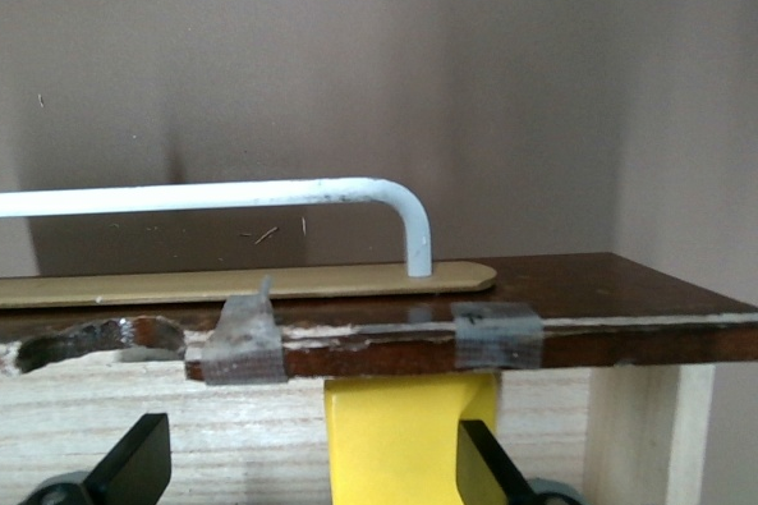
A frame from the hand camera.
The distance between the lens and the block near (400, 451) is 150 millimetres.
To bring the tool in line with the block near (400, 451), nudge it right.
